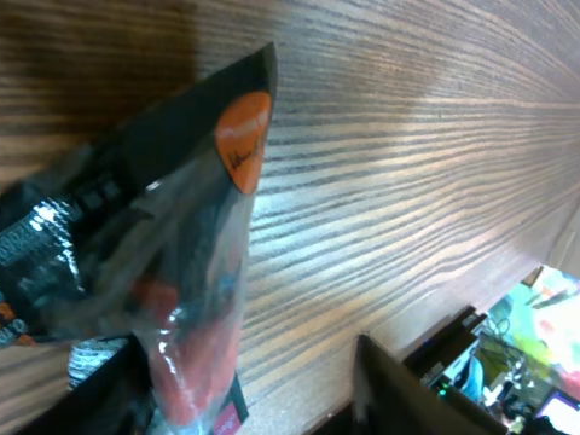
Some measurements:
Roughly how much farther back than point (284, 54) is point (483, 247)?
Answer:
By about 261 mm.
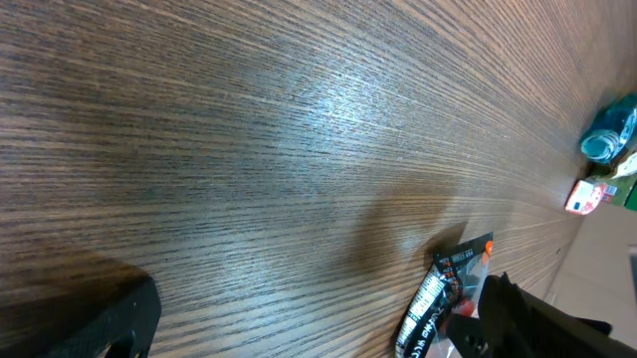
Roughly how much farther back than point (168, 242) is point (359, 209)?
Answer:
By about 57 mm.
